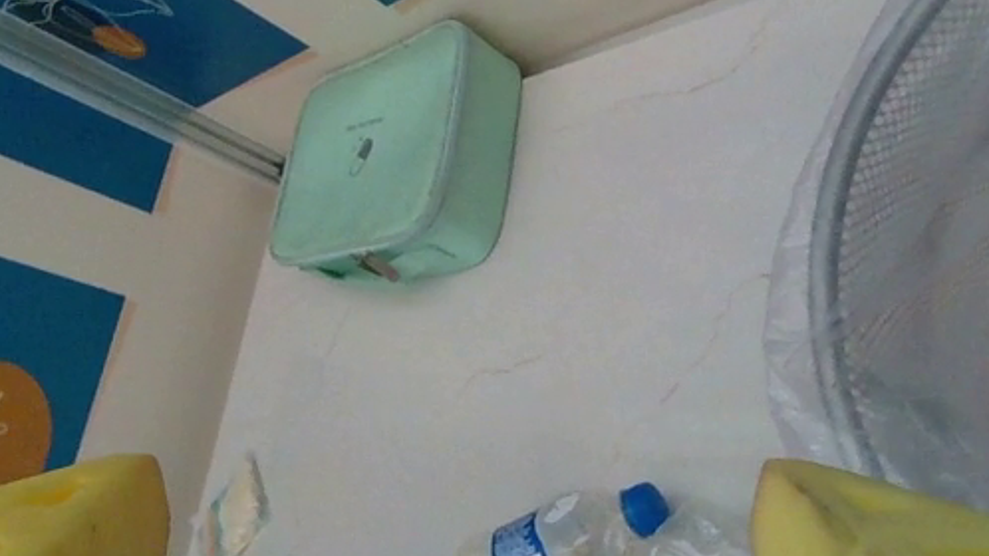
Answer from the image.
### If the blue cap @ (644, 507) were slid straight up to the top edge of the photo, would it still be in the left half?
No

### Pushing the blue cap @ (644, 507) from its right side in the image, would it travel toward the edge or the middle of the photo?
The middle

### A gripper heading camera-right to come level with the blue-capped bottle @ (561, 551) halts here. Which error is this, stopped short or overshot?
Stopped short

